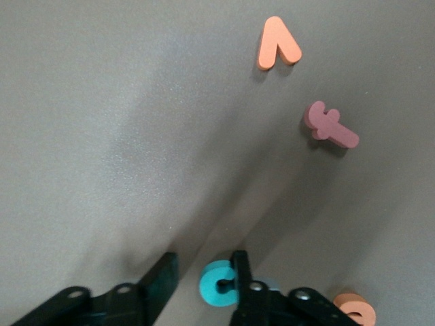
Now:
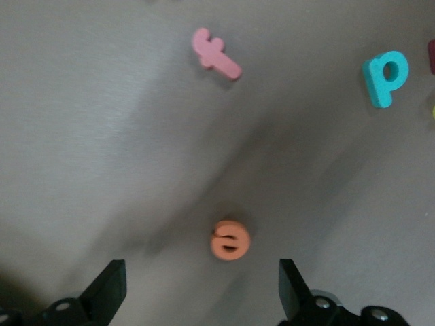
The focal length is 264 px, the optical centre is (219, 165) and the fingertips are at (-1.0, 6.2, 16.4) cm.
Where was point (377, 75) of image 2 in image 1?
out of view
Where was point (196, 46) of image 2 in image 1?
[312, 120]
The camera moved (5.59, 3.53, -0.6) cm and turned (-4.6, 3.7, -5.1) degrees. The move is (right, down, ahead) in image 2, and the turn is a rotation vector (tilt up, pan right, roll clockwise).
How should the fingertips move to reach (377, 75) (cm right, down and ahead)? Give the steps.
Same point in image 1: out of view, so can't triangulate
Depth by eye ≈ 16.1 cm
Right of the camera = (x − centre x) × depth ÷ focal length = (377 − 219) × 16.1 ÷ 264 = 9.6 cm
Down from the camera = (y − centre y) × depth ÷ focal length = (75 − 165) × 16.1 ÷ 264 = -5.5 cm
Offset = (right, down, depth) − fingertips = (9.6, -5.5, 16.1) − (-1.0, 6.2, 16.4) = (10.6, -11.7, -0.3) cm
Between the fingers? no
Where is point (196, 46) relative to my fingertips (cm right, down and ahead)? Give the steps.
Same point in image 1: (312, 120)
Lens distortion: small
Without the rotation = (312, 120) rotated by (4.6, -3.7, 5.1) degrees = (299, 107)
Parallax in x = 299 − 196 = 103 px
Pixels from centre = 299 − 219 = 80 px
Depth = (focal length × move right − pixels from centre × move ahead) ÷ parallax = (264 × 5.59 − 80 × (-0.6)) ÷ 103 = (1475.76 − (-48)) ÷ 103 = 1523.76 ÷ 103 = 14.8 cm
Right of the camera = (x − centre x) × depth ÷ focal length = (196 − 219) × 14.8 ÷ 264 = -1.3 cm
Down from the camera = (y − centre y) × depth ÷ focal length = (46 − 165) × 14.8 ÷ 264 = -6.7 cm
Offset = (right, down, depth) − fingertips = (-1.3, -6.7, 14.8) − (-1.0, 6.2, 16.4) = (-0.3, -12.9, -1.6) cm
Between the fingers? no
